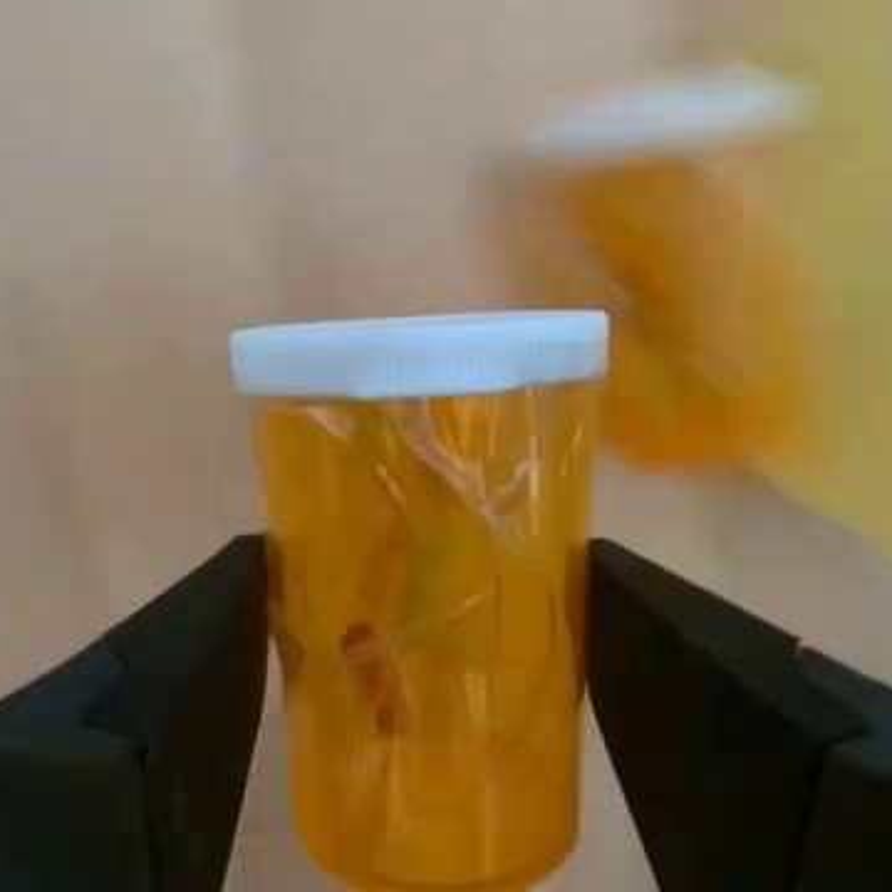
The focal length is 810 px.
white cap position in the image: (422, 355)
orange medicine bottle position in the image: (422, 620)
